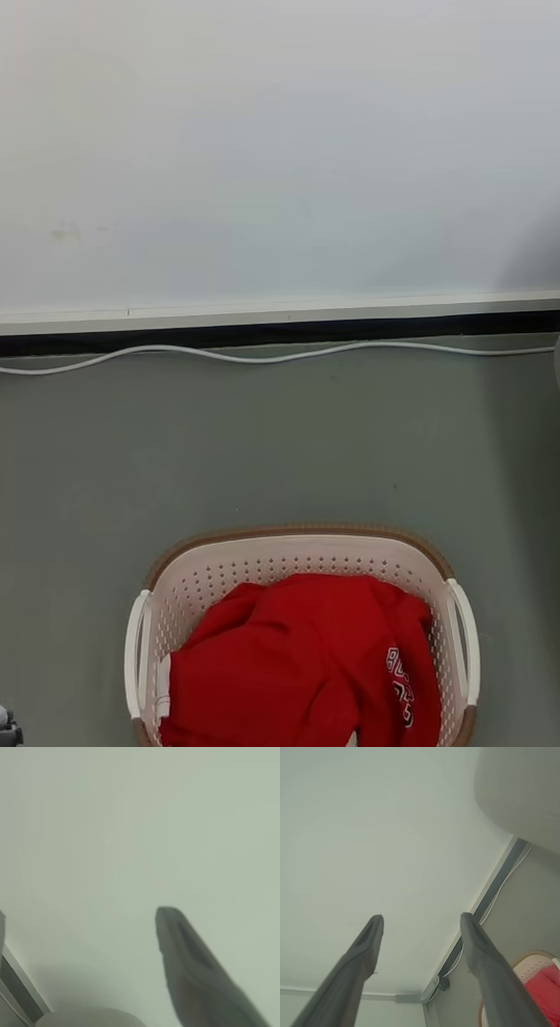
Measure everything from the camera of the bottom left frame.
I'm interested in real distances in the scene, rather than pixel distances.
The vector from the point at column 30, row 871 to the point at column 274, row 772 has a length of 46.8 cm.
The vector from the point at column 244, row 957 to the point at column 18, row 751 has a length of 61.7 cm.
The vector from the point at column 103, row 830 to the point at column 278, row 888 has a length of 34.6 cm.
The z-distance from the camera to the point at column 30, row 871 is 74.4 cm.
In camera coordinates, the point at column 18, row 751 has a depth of 61.5 cm.
